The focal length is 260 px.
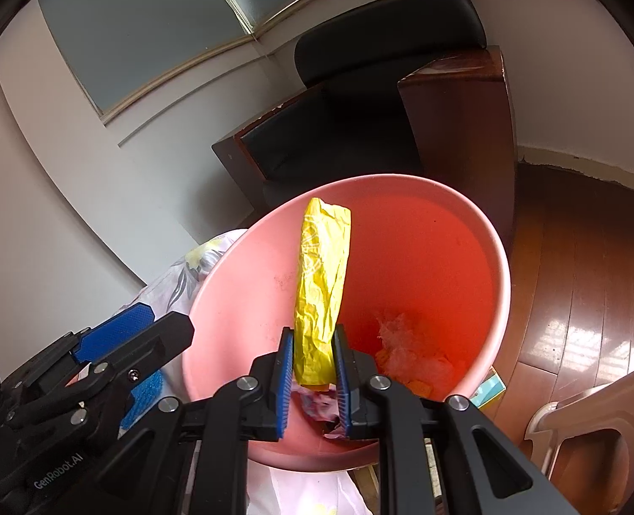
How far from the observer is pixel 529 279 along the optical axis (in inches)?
21.25

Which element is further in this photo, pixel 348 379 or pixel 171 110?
pixel 171 110

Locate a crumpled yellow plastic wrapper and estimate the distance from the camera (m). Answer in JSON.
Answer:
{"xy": [319, 292], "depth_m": 0.114}

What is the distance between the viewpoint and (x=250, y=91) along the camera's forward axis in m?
1.207

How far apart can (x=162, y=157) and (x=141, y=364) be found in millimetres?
1243

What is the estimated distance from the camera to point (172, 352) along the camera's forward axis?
9.8 cm

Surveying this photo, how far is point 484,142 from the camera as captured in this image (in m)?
0.320

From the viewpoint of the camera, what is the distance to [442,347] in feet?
0.837

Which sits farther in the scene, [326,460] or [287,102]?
[287,102]

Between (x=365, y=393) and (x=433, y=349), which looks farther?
(x=433, y=349)

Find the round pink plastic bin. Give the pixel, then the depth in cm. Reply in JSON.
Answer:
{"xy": [497, 258], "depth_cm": 10.8}

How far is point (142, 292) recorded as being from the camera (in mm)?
330

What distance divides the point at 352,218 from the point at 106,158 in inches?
37.34

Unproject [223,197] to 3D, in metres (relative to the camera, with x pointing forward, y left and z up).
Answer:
(1.289, 0.488, 0.318)

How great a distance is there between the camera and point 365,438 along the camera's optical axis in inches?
2.58

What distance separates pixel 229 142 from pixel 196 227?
617 millimetres

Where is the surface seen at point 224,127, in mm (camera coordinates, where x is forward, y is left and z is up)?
(1178, 476, 685)

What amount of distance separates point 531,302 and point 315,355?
0.686 metres

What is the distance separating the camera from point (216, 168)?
121.8cm
